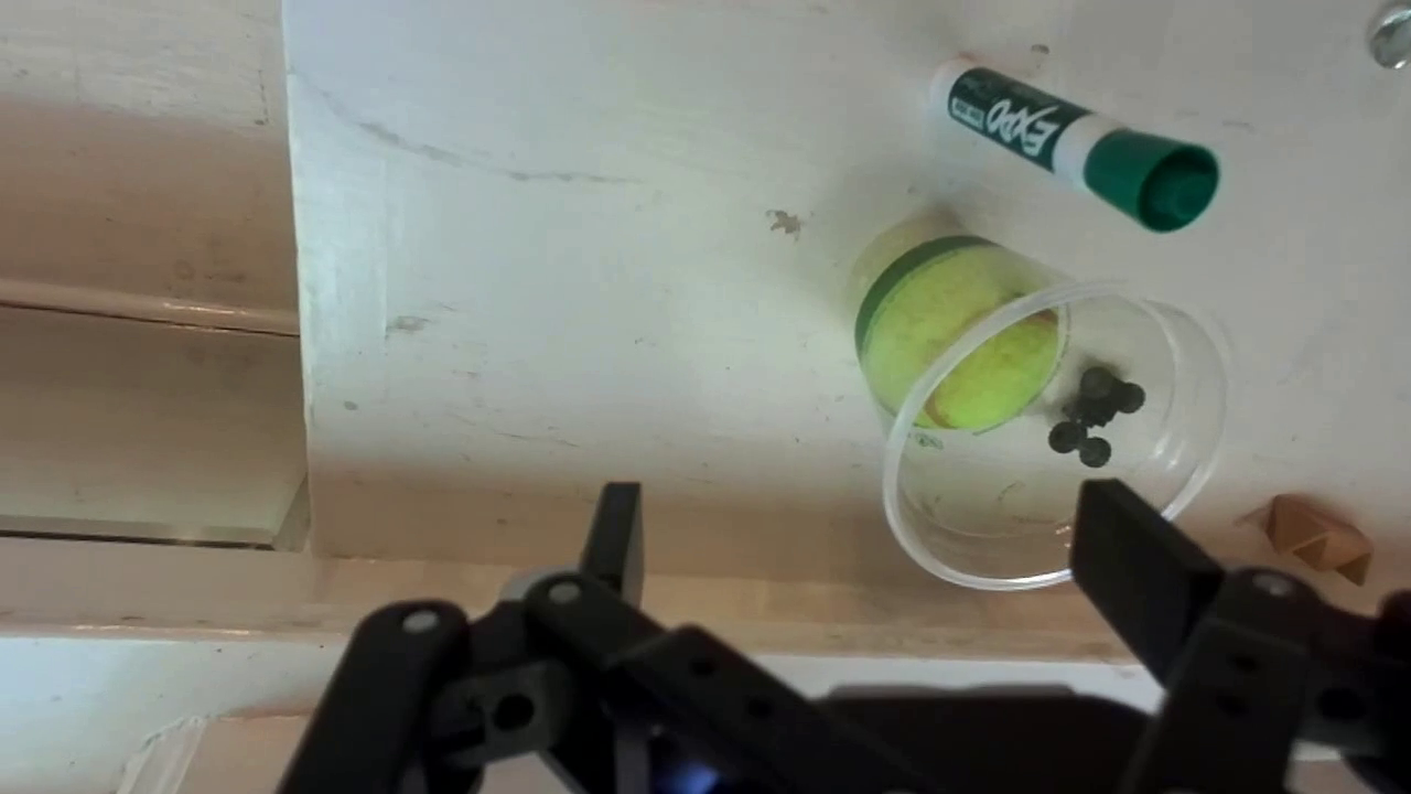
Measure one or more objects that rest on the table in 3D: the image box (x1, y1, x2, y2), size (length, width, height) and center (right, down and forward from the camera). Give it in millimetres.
green expo marker: [929, 57, 1218, 232], [19, 15, 120], [86, -72, 212] mm

